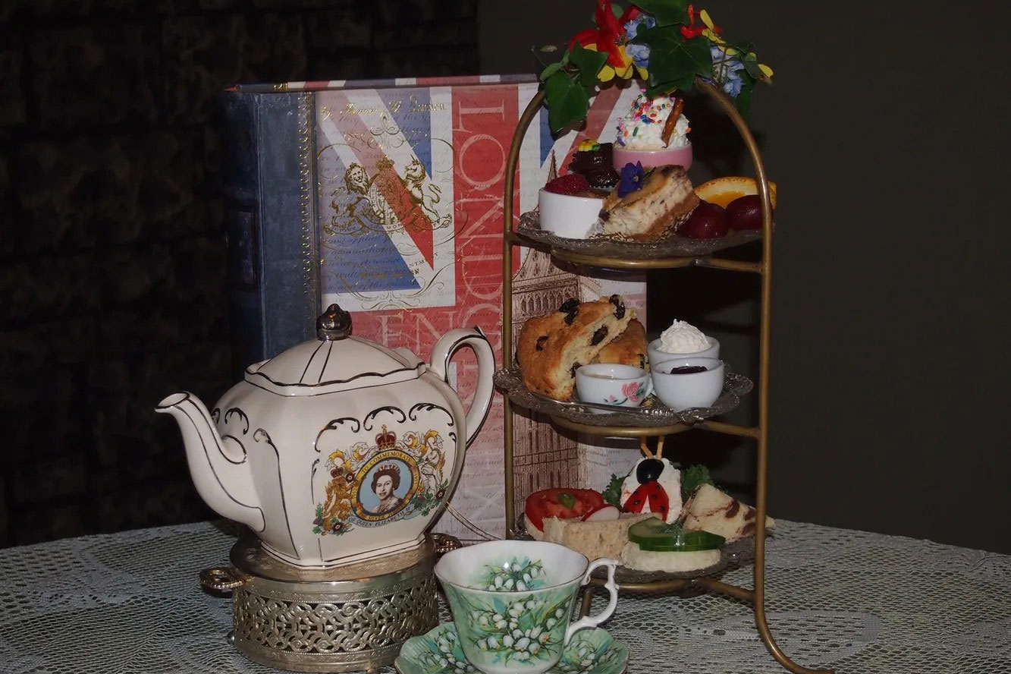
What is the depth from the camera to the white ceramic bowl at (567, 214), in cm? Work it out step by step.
Edge pixels: (538, 208), (598, 218)
Real size across the line of sight: about 3.9 cm
Size in pixels = sqrt((598 - 538)^2 + (218 - 208)^2) = 61 px
Focal length: about 2420 px
Depth = focal length * real size / size in pixels = 2420 * 3.9 / 61 = 154.7 cm
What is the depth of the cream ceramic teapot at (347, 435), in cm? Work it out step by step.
Edge pixels: (156, 410), (489, 410)
Real size across the line of sight: about 20.2 cm
Size in pixels = 489 - 156 = 333 px
Depth = focal length * real size / size in pixels = 2420 * 20.2 / 333 = 146.8 cm
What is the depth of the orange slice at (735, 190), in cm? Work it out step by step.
Edge pixels: (695, 192), (777, 192)
Real size across the line of sight: about 5.3 cm
Size in pixels = 777 - 695 = 82 px
Depth = focal length * real size / size in pixels = 2420 * 5.3 / 82 = 156.4 cm
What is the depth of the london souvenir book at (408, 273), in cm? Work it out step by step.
Edge pixels: (457, 78), (460, 539)
Real size across the line of sight: about 31.0 cm
Size in pixels = sqrt((460 - 457)^2 + (539 - 78)^2) = 461 px
Depth = focal length * real size / size in pixels = 2420 * 31.0 / 461 = 162.7 cm
